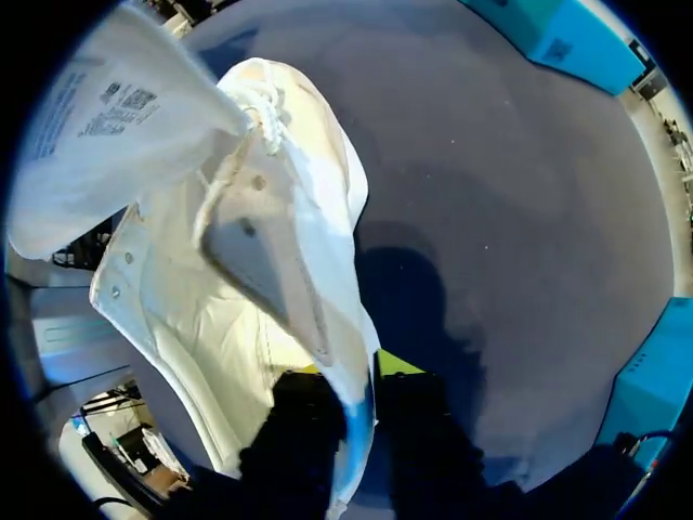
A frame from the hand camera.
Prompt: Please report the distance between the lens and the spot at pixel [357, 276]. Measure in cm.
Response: 14.9

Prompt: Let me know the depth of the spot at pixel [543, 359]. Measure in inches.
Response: 5.2

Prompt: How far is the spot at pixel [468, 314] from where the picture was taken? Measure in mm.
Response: 141

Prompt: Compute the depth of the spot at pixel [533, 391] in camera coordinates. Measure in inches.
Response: 5.2

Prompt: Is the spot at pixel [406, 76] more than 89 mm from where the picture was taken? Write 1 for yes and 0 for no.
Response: 1

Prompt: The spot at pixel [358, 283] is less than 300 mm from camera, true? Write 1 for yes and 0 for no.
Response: 1

